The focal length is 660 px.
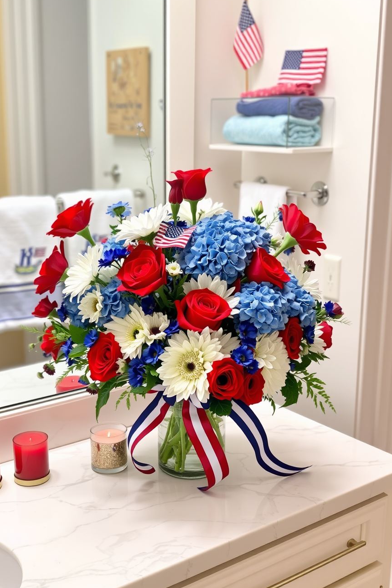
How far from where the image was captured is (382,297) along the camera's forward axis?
158cm

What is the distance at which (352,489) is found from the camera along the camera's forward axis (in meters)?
1.16

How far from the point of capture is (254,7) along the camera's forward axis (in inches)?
67.9

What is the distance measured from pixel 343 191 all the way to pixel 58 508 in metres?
0.96

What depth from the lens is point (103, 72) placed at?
60.5 inches

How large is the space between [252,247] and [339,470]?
0.48 metres

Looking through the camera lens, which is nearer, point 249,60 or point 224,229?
point 224,229

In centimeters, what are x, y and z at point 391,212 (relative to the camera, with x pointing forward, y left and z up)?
(154, -45, 19)

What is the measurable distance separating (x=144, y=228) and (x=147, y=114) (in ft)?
2.11

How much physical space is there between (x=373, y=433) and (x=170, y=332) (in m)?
0.85

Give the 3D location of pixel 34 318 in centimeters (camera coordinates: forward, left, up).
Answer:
(149, 36, -6)

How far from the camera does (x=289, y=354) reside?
1.05 meters

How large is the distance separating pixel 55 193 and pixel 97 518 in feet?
2.42

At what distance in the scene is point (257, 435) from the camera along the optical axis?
4.22 ft

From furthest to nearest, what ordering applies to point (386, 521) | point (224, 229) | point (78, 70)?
point (78, 70), point (386, 521), point (224, 229)

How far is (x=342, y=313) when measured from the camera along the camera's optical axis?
3.89 feet

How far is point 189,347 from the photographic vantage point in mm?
1007

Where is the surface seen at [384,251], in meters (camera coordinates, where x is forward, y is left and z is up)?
(1.56, -0.44, 0.10)

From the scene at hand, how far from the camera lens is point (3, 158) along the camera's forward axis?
1.35 m

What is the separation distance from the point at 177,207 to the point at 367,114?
622 mm

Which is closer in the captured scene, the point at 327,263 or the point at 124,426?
the point at 124,426

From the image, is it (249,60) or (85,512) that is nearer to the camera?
(85,512)

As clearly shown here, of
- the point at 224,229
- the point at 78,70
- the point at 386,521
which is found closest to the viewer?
the point at 224,229
